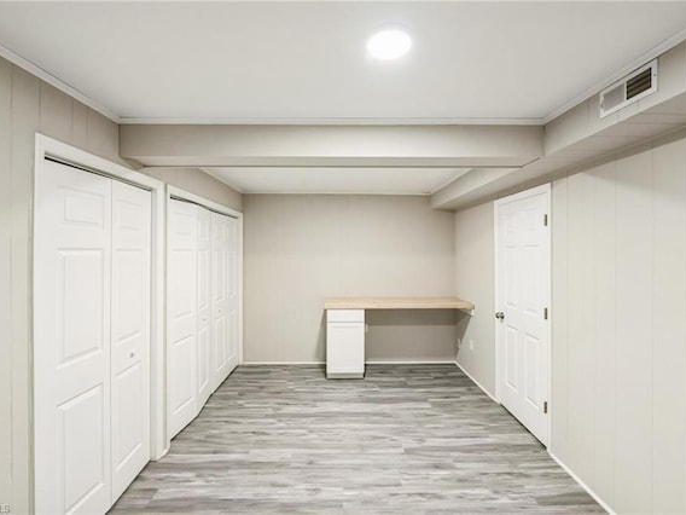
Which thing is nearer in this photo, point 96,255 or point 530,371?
point 96,255

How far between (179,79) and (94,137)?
26.7 inches

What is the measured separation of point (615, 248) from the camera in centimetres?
216

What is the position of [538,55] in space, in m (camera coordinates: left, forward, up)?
(-0.78, 1.51, 0.81)

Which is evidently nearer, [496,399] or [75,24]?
[75,24]

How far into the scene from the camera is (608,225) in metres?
2.22

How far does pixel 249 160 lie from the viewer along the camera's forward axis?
2393 millimetres

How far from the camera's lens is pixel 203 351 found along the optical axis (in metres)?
3.72

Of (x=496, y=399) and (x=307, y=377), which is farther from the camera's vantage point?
(x=307, y=377)

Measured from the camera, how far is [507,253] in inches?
141

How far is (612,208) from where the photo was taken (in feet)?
7.15

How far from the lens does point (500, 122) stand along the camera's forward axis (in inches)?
90.0

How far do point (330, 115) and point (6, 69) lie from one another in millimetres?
1423

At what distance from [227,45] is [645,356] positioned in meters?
2.45

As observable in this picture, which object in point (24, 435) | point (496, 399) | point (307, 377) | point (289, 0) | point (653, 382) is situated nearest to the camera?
point (289, 0)

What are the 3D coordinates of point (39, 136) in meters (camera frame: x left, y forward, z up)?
(1.31, 1.63, 0.52)

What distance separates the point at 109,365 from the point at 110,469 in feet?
2.02

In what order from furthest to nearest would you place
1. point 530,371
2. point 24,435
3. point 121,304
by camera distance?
point 530,371, point 121,304, point 24,435

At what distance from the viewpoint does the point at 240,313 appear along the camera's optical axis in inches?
198

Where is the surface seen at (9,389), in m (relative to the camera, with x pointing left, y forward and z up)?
(1.32, 1.49, -0.52)

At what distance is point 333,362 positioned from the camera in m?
4.56

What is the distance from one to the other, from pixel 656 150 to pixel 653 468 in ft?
5.22

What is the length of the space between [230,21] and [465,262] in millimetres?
4079
